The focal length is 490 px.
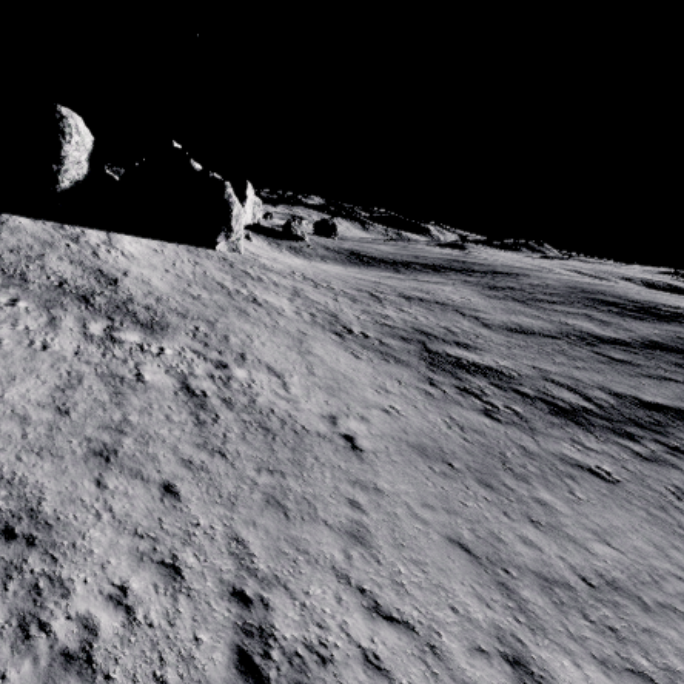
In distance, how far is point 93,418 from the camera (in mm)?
12085

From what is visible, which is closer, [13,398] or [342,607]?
[342,607]

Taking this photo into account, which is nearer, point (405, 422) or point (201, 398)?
point (201, 398)

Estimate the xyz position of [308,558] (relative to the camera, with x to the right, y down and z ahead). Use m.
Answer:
(-0.69, 4.22, 9.76)

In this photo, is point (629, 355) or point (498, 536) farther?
point (629, 355)

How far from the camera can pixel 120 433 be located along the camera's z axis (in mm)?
11838

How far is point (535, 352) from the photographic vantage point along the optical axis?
31.1 meters

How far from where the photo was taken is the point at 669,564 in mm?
12933

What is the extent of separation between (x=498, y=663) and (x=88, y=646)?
255 inches

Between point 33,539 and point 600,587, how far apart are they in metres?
11.4

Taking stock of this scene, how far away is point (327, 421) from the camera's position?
52.4 ft

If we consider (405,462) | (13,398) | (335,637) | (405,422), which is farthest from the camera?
(405,422)

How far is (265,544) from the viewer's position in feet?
32.1

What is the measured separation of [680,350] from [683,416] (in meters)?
15.0

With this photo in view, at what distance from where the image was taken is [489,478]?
14997 mm

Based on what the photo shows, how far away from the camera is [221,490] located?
10989 mm

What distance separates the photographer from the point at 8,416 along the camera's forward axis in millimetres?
10986

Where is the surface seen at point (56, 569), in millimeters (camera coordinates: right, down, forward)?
(-4632, 3677, 7608)

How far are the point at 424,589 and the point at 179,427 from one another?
7132mm

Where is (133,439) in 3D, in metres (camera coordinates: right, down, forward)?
(-5.19, 2.42, 11.76)

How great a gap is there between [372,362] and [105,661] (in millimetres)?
17313

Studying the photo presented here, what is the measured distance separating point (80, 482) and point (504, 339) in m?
28.0

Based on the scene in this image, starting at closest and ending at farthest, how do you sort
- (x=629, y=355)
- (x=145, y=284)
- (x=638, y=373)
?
(x=145, y=284) → (x=638, y=373) → (x=629, y=355)
